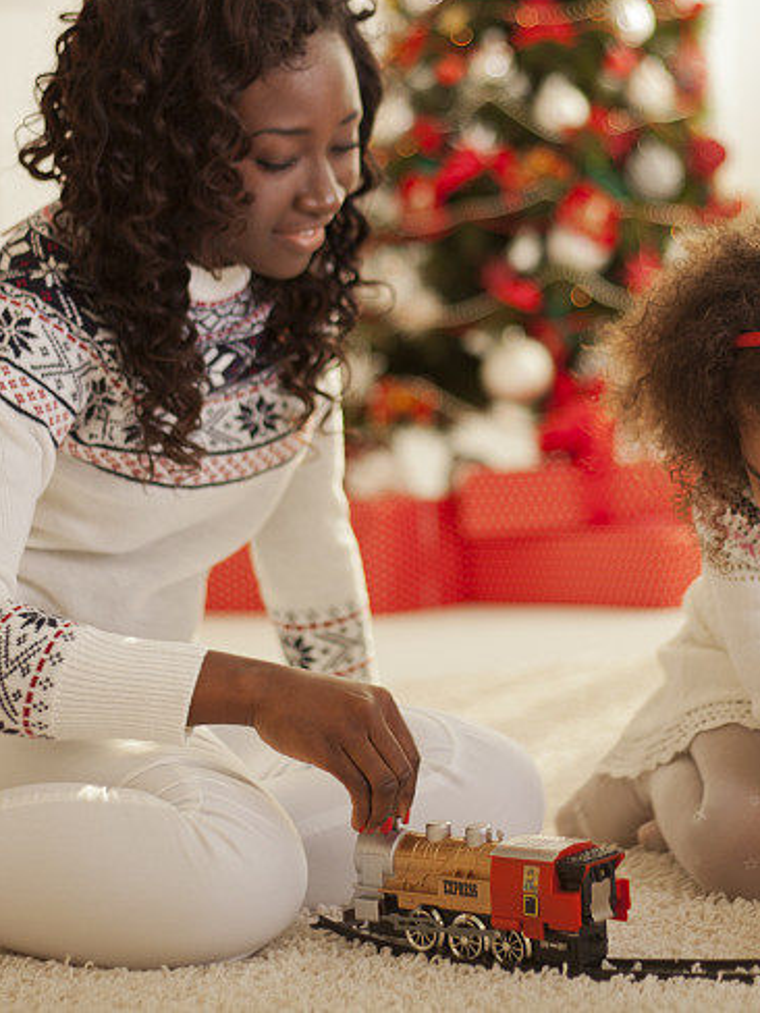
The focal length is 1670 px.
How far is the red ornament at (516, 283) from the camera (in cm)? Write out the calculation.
Edge pixels: (484, 270), (540, 306)
Actual size ~ 12.9 cm
Size in the image = sqrt((540 - 484)**2 + (306 - 270)**2) = 67 px
Depth = focal length * actual size / size in the image = 1670 * 12.9 / 67 = 321.5 cm
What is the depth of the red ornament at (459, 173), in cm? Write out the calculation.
Edge pixels: (435, 189), (479, 155)
Actual size ~ 11.0 cm
Size in the image = sqrt((479 - 435)**2 + (189 - 155)**2) = 56 px
Depth = focal length * actual size / size in the image = 1670 * 11.0 / 56 = 328.0 cm
